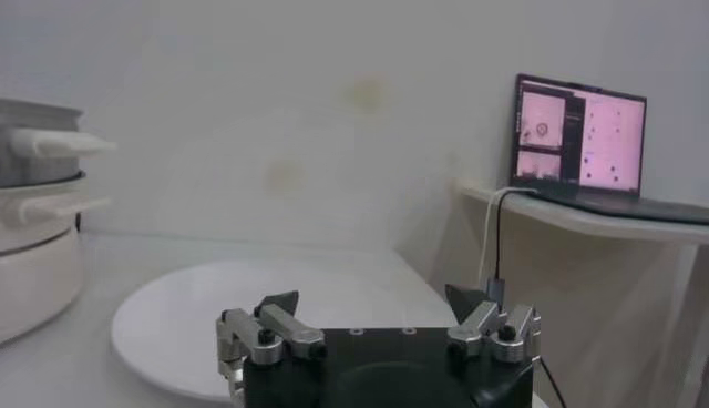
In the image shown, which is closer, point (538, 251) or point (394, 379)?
point (394, 379)

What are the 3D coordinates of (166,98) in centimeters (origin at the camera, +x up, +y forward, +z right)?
(19.7, 65.5, -34.4)

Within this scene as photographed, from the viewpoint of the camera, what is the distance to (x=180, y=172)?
679 millimetres

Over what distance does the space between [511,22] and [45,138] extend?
2.686 ft

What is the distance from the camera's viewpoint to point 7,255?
0.322 m

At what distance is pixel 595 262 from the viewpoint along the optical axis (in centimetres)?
89.4

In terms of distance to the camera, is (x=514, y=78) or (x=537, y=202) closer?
(x=537, y=202)

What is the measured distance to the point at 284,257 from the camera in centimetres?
66.4

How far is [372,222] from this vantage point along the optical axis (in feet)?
2.561

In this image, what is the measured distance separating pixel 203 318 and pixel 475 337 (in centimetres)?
34.9

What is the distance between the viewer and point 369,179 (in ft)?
2.499

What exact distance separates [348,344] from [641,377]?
1223 millimetres

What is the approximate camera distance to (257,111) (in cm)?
69.0

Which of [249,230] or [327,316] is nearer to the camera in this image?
[327,316]

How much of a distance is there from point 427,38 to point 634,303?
2.798 feet

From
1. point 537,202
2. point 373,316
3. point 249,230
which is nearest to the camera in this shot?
point 373,316

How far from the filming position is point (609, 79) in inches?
33.32

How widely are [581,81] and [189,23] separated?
32.57 inches

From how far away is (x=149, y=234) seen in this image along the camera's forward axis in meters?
0.684

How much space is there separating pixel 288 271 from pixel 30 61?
572mm

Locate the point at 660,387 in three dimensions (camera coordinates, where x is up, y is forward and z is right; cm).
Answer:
(-50.1, 102.2, 84.7)

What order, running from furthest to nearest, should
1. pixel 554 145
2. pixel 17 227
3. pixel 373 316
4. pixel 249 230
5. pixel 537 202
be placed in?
pixel 554 145 > pixel 249 230 > pixel 537 202 > pixel 373 316 > pixel 17 227

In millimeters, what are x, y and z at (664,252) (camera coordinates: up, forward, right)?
(-113, 939, 788)
